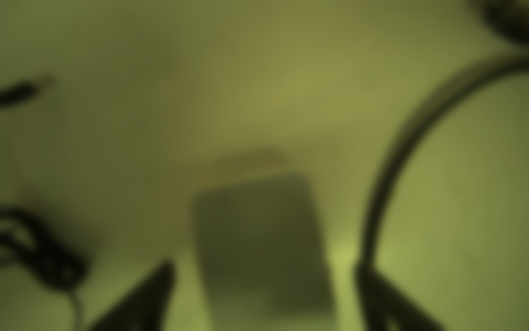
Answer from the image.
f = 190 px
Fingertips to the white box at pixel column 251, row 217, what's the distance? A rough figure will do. about 24 millimetres
